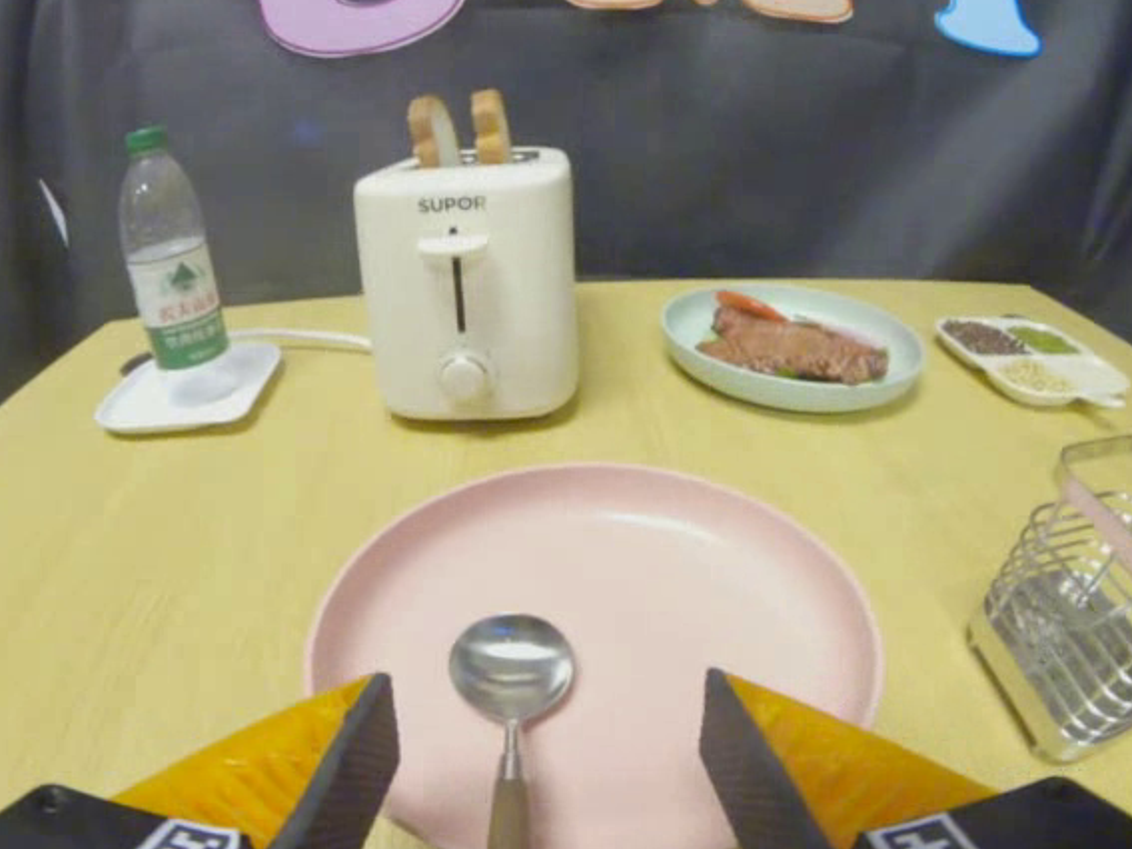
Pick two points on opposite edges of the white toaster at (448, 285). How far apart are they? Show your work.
True size: about 12.4 cm
Edges: (363, 289), (572, 281)
Apparent size = sqrt((572 - 363)^2 + (289 - 281)^2) = 209 px
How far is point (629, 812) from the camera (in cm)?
16.8
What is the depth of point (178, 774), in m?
0.09
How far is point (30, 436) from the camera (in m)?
0.40
